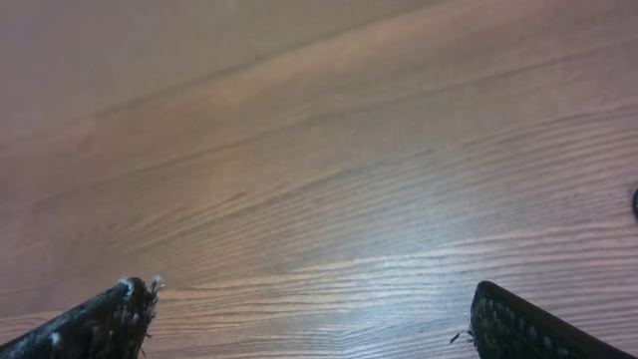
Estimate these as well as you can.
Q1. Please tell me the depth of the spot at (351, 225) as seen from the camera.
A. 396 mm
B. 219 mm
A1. A.

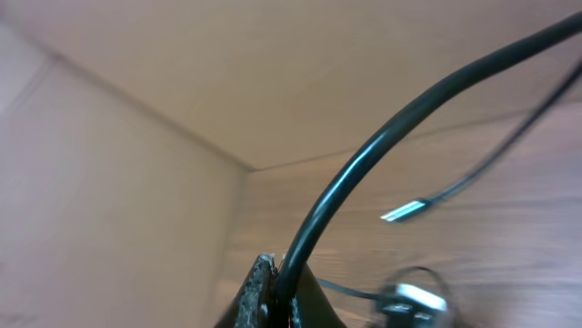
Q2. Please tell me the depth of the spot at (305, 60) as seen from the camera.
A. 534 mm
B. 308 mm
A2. A.

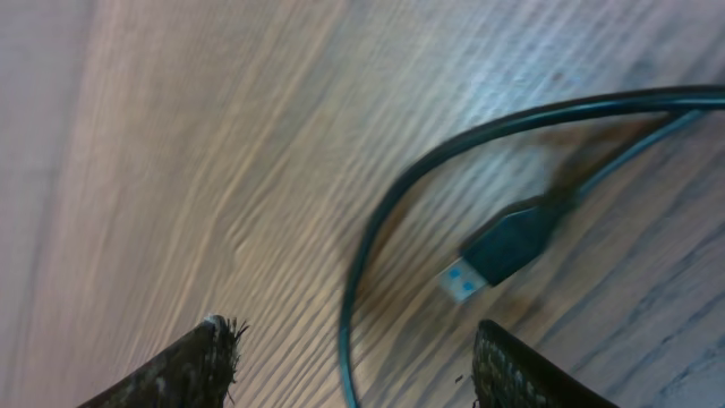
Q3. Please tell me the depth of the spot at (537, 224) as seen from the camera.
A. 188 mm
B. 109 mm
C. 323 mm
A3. B.

